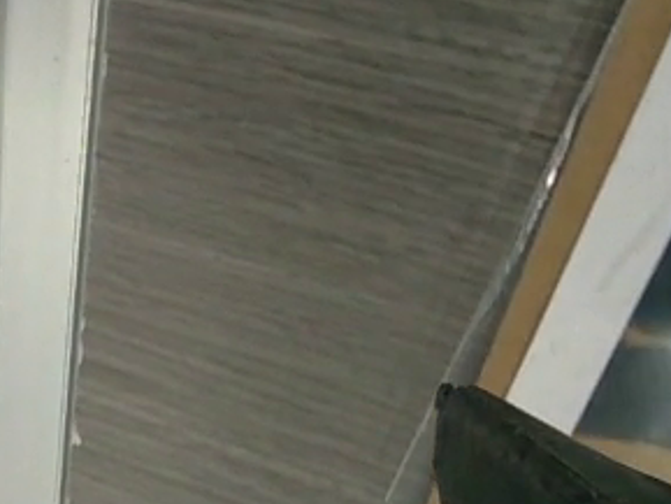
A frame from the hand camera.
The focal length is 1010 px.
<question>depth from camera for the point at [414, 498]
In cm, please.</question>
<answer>roughly 20.5 centimetres</answer>
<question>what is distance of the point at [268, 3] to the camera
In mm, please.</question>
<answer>roughly 173 millimetres</answer>
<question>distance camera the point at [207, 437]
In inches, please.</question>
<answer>roughly 8.4 inches</answer>
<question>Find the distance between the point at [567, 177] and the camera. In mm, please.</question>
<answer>roughly 170 millimetres</answer>
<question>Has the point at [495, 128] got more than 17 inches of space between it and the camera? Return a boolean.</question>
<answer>false</answer>
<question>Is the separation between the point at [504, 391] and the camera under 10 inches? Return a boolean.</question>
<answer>true</answer>
